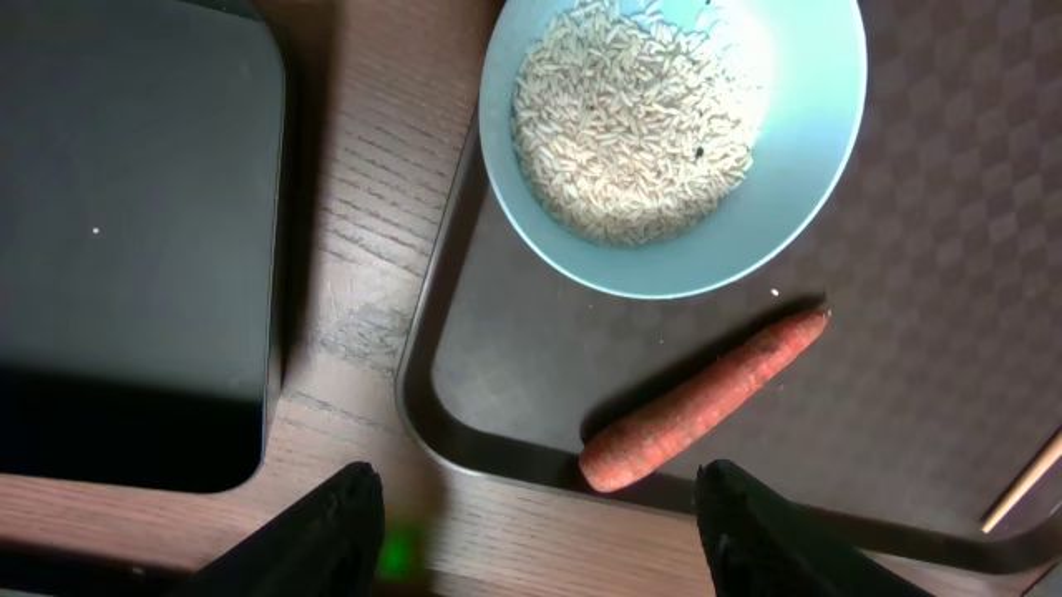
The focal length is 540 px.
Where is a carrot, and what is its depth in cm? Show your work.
Position in the image: (643, 440)
Endpoints: (585, 477), (822, 329)
Size in the image = √((822 − 585)² + (477 − 329)²) = 279 px
Actual size ≈ 12.5 cm
Distance from the camera = focal length × actual size ÷ size in the image = 540 × 12.5 ÷ 279 = 24.2 cm
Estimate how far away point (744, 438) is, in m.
0.28
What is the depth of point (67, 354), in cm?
22.8
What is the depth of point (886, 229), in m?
0.24
